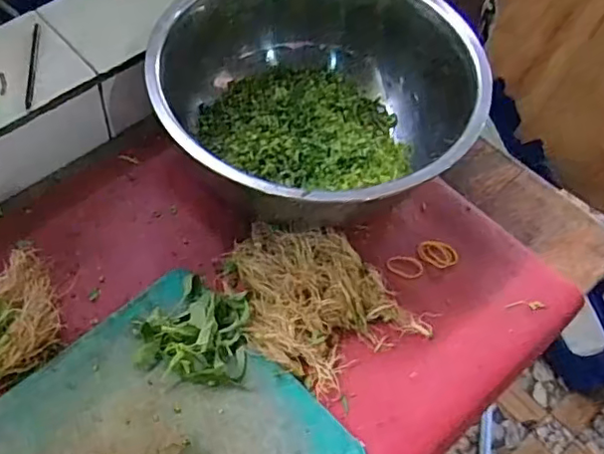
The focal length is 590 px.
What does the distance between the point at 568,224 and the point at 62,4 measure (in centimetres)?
68.9

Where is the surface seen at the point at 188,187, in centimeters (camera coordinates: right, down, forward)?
(-14.4, -4.9, 73.2)

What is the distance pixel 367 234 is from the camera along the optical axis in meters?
0.725

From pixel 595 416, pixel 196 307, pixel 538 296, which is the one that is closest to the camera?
pixel 196 307

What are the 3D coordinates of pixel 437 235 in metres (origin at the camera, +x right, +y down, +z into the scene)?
(0.162, 0.012, 0.746)

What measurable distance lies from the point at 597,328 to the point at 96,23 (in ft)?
4.276

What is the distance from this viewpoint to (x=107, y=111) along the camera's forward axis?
29.64 inches

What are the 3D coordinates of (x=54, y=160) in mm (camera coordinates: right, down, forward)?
(-321, -86, 735)

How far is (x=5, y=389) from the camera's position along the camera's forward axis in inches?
22.35

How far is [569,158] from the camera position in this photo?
1.773 meters

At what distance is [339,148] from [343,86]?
0.183m

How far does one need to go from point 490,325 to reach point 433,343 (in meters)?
0.071

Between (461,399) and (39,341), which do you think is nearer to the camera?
(39,341)

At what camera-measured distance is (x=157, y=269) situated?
2.220 feet

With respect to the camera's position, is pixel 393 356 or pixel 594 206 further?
pixel 594 206

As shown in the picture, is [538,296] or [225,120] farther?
[225,120]

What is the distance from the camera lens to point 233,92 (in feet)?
2.677

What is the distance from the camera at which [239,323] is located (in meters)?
0.623

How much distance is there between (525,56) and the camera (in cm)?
181.0

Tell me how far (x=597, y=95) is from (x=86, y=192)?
1.439m

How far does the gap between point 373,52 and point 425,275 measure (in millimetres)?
285

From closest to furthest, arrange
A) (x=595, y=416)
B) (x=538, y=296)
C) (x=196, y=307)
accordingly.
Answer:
(x=196, y=307) < (x=538, y=296) < (x=595, y=416)

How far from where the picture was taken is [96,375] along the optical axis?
0.582 m
